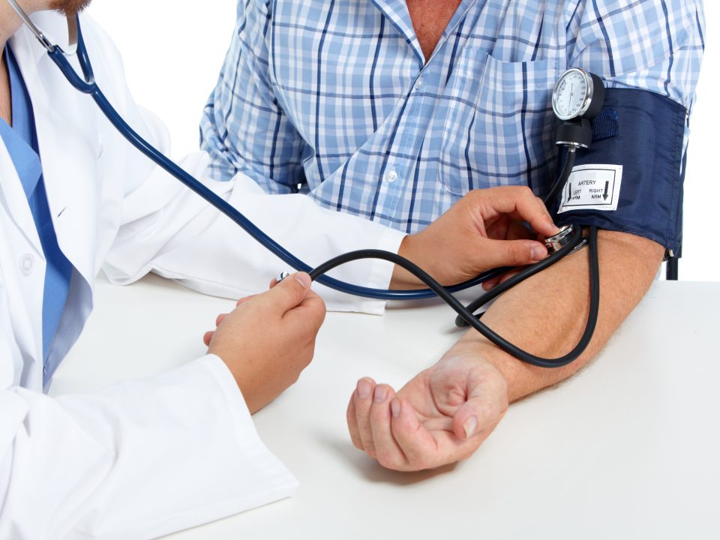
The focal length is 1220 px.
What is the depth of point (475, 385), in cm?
99.8
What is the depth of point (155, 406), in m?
0.95
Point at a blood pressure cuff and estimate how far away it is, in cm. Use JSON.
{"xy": [640, 174], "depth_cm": 121.0}
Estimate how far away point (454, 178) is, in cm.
142.0
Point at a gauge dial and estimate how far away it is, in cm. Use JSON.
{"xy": [572, 94], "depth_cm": 122.0}
